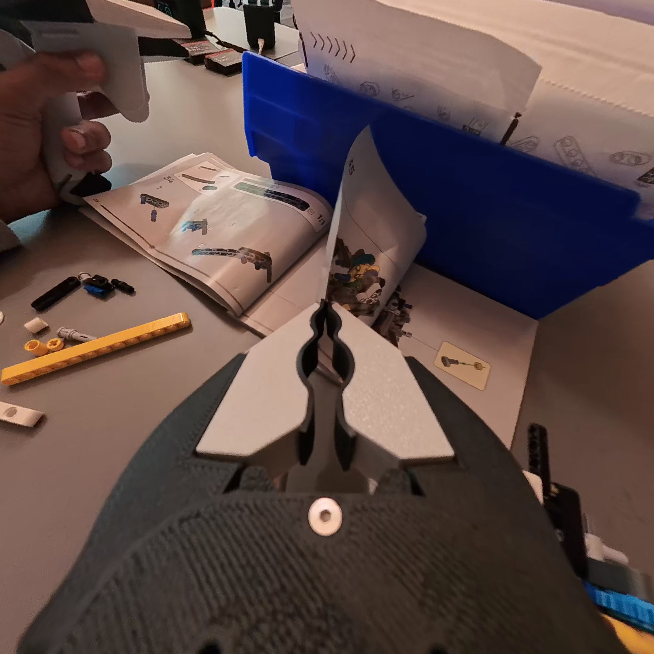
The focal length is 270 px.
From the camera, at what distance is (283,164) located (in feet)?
0.799

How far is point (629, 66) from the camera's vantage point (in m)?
0.111

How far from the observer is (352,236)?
160 mm

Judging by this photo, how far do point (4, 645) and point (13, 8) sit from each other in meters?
0.324

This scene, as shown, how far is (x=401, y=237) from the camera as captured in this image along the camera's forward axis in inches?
7.38

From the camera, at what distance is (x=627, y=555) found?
14.1cm

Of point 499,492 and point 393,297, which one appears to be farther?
point 393,297

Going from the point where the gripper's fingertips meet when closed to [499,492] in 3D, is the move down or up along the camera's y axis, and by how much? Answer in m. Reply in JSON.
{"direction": "down", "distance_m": 0.049}

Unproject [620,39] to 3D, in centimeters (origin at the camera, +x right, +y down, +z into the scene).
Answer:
(11.9, -11.7, 11.2)

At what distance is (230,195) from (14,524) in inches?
9.96

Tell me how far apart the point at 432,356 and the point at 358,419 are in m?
0.134

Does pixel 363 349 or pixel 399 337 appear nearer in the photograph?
pixel 363 349

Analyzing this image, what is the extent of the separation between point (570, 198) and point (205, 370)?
0.228 meters

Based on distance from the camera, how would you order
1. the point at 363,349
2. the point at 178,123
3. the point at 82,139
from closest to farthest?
1. the point at 363,349
2. the point at 82,139
3. the point at 178,123

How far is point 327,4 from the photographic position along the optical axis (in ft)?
0.472

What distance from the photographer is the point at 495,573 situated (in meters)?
0.043

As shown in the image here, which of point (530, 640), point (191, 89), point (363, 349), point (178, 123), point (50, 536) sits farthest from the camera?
point (191, 89)

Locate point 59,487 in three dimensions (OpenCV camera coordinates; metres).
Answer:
(-0.135, 0.081, 0.139)

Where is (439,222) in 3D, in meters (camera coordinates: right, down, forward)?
(0.081, -0.075, 0.198)

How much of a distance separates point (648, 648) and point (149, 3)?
35.57 inches

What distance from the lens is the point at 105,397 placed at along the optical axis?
0.535ft

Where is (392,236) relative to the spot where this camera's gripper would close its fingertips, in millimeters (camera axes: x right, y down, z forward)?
(44, -46, 29)

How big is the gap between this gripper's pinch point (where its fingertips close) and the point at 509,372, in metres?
0.138

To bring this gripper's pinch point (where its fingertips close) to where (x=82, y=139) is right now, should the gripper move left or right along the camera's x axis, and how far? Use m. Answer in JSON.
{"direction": "left", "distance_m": 0.184}

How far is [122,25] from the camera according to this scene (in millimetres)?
188

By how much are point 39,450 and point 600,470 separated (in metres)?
0.316

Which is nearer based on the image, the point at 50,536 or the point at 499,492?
the point at 499,492
